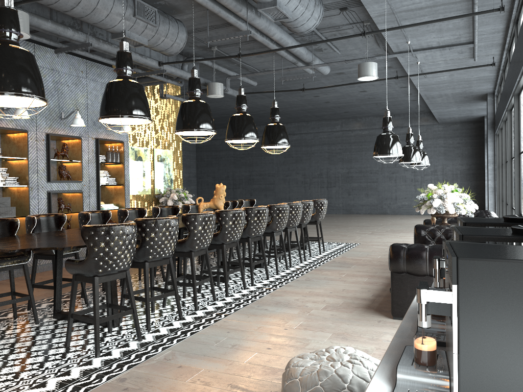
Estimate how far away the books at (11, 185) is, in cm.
723.4
